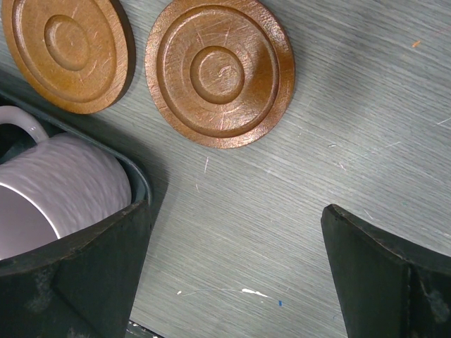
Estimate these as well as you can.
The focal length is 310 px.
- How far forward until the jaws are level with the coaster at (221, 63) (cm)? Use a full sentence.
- The gripper's remaining advance to be level with the coaster at (221, 63) is 11.3 centimeters.
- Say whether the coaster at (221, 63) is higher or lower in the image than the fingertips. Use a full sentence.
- In the image, the coaster at (221, 63) appears higher than the fingertips.
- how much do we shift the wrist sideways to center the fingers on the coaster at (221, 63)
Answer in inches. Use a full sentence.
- To line the gripper up with the coaster at (221, 63), it needs to move 0.4 inches left.
